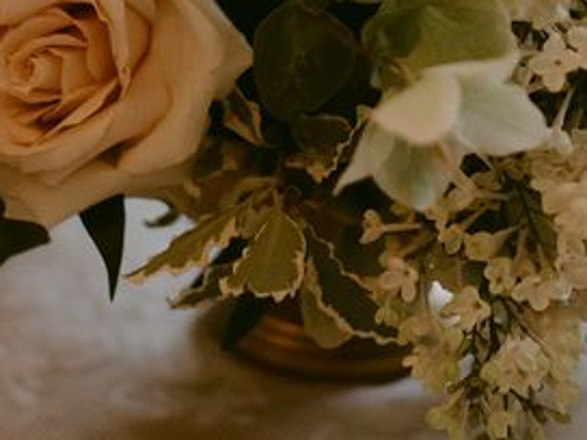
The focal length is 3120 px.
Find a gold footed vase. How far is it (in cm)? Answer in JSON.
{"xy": [316, 359], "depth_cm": 85.8}
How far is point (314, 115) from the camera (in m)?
0.765
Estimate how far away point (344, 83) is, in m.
0.747
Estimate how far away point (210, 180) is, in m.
0.786
